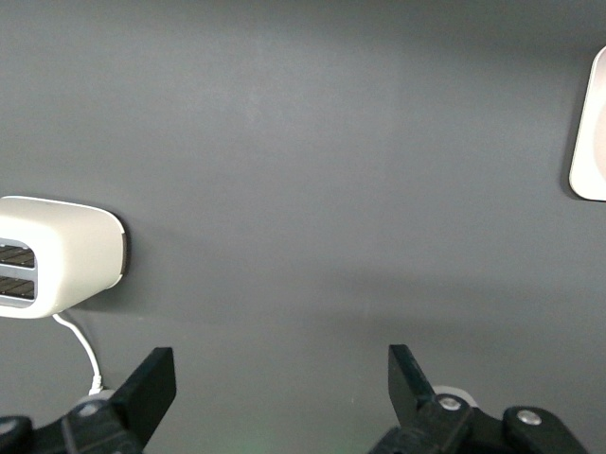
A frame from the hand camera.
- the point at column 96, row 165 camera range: 58.9cm
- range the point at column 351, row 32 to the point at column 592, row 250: 49.3cm
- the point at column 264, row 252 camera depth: 59.5cm
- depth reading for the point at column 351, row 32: 53.1cm
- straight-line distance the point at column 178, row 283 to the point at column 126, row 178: 19.0cm
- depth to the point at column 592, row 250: 56.1cm
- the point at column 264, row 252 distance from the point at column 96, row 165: 30.6cm
